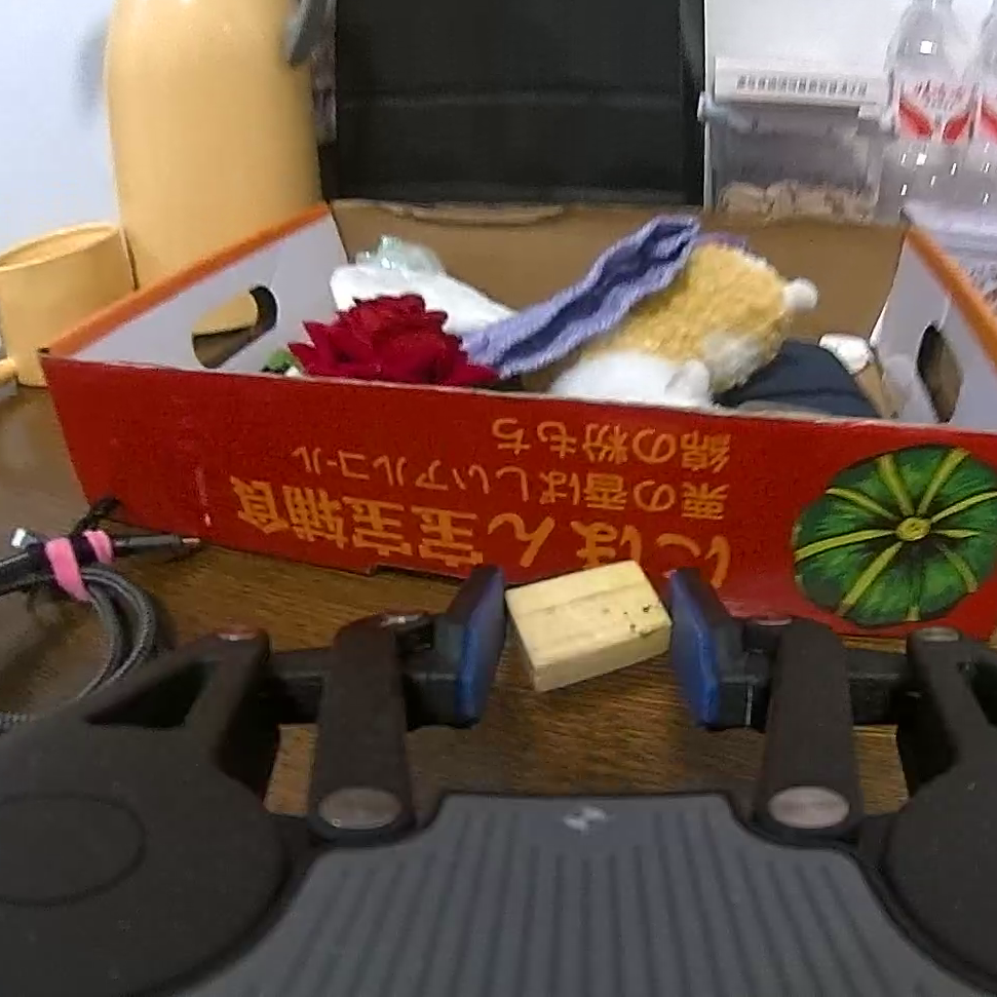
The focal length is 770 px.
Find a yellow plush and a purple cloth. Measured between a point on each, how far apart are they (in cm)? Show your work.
Yellow plush: at (720, 322), depth: about 25.9 cm
Purple cloth: at (537, 336), depth: about 24.5 cm
Gap across the image: about 6.2 cm
Depth gap = 25.9 - 24.5 = 1.4 cm
Straight-line distance = sqrt(gap across the image^2 + depth gap^2) = sqrt(6.2^2 + 1.4^2) = 6.4 cm
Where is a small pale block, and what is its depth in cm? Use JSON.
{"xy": [588, 623], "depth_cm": 13.8}
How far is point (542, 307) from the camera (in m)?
0.246
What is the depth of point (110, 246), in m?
0.380
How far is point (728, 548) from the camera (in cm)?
19.3
